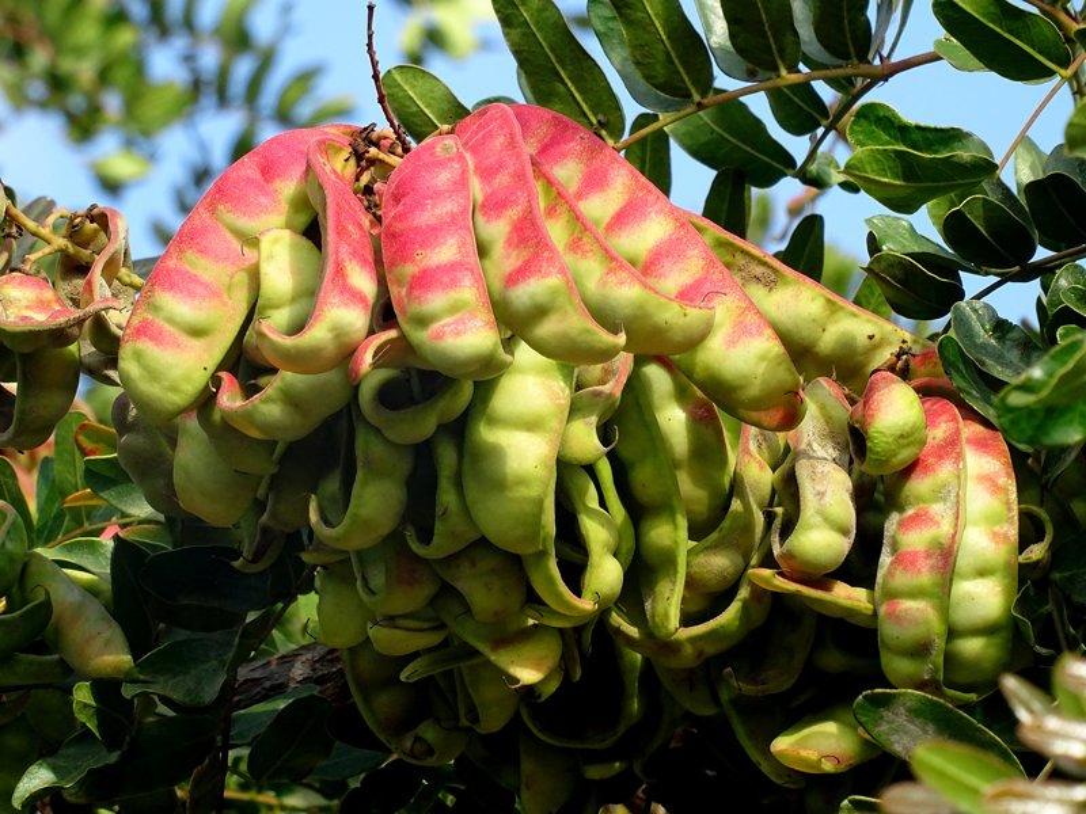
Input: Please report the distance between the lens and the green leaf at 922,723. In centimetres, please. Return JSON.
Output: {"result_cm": 63}
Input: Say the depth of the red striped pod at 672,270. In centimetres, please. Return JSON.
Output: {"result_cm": 63}
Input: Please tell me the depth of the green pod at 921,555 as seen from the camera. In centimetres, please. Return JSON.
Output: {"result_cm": 64}
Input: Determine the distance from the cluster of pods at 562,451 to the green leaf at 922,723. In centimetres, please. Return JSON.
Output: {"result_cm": 11}
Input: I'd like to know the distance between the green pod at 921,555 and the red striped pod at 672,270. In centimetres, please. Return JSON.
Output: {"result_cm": 9}
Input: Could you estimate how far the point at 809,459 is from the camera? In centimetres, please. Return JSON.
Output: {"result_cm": 66}
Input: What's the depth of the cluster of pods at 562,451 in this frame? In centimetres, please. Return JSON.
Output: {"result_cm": 63}
